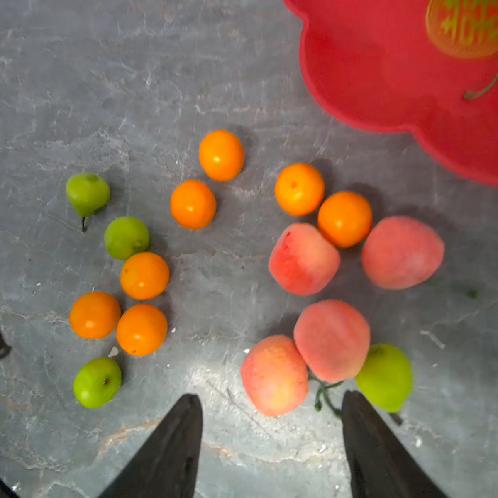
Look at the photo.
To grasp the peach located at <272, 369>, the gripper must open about 3.7 cm.
